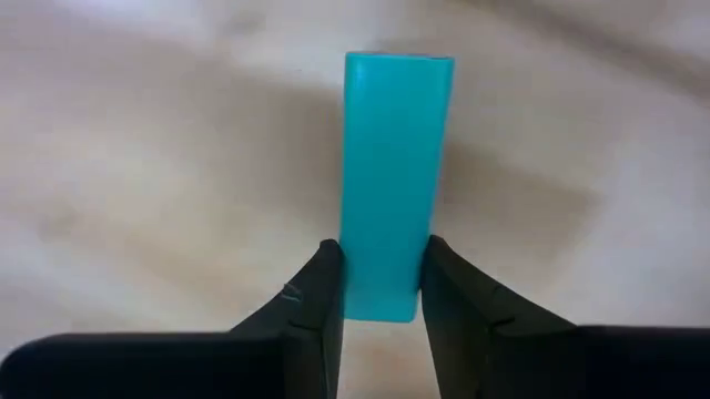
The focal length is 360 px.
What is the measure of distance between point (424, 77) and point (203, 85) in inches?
2.98

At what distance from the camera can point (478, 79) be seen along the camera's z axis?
104 mm

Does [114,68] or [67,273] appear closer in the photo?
[114,68]

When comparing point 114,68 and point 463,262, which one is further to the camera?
point 114,68

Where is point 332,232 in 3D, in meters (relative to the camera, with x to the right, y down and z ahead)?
(-0.007, 0.013, 0.133)

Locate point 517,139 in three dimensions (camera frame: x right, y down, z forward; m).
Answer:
(0.050, -0.018, 0.109)

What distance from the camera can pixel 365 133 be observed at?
8.6 cm

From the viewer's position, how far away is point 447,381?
0.081 meters

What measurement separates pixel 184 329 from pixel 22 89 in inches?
4.59

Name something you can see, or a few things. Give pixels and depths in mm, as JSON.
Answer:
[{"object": "cyan block", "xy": [395, 166], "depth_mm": 89}]

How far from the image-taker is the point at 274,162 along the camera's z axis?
0.125 metres

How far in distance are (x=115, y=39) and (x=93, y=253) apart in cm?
9.5

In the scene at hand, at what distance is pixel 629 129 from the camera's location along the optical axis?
102mm

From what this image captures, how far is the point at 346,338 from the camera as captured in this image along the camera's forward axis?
0.155 meters

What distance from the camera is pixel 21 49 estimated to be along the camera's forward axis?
0.405 feet

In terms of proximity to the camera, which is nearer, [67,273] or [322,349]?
[322,349]

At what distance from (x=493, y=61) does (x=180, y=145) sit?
0.107m

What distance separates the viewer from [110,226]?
15.0 centimetres
